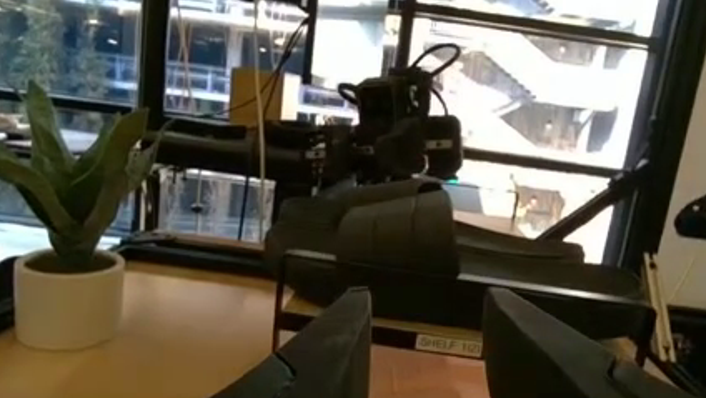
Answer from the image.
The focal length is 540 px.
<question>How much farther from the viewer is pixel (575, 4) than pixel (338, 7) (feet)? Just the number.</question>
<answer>5.4</answer>
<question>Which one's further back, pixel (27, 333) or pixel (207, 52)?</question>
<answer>pixel (207, 52)</answer>
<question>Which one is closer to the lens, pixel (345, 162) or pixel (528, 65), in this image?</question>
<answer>pixel (345, 162)</answer>
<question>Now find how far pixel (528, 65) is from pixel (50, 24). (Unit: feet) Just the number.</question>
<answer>8.3</answer>
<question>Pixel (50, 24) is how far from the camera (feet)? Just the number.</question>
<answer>9.8</answer>
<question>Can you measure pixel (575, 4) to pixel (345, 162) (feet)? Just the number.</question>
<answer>8.3</answer>
